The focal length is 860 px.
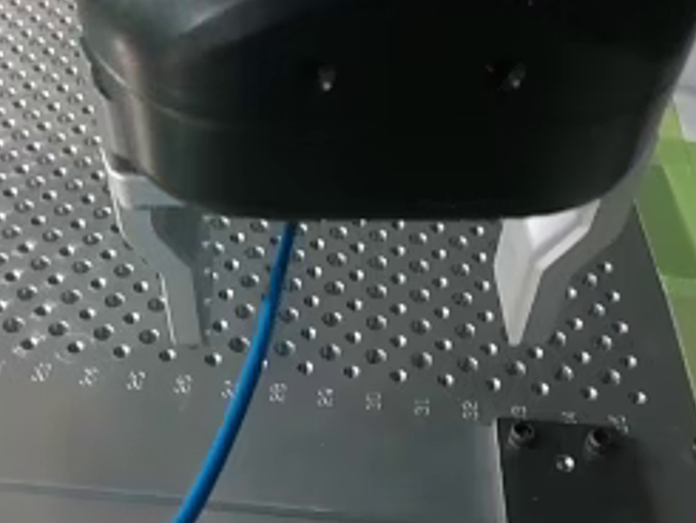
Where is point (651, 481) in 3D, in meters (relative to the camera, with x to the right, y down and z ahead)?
(0.117, 0.085, 0.339)

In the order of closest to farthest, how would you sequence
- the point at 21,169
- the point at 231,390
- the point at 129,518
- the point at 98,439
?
the point at 129,518 < the point at 98,439 < the point at 231,390 < the point at 21,169

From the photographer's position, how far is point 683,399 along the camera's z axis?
372 millimetres

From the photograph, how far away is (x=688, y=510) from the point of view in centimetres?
33.1

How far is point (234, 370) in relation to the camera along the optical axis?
36.2 centimetres

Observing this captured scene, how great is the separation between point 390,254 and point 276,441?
124 mm

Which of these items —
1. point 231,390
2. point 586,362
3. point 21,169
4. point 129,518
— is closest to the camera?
point 129,518

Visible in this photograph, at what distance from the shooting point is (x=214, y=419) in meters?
0.343

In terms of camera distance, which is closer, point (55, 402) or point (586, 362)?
point (55, 402)

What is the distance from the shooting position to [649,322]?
404 millimetres

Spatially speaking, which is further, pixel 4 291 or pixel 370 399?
pixel 4 291

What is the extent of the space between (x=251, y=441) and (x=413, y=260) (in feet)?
0.431

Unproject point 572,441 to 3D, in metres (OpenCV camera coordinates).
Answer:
(0.088, 0.071, 0.344)

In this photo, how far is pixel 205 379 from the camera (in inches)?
14.06

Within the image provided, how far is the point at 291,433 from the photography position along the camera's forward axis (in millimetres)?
341

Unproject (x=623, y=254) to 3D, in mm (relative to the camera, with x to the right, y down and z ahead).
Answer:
(136, -3, 438)

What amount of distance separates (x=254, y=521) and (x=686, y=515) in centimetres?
16.1

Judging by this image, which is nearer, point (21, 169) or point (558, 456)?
point (558, 456)

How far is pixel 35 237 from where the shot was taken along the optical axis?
413 millimetres

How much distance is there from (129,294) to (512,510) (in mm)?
192

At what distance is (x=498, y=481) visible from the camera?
33.2 cm

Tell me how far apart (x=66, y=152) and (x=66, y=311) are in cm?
12.5

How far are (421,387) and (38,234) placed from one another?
0.201 m
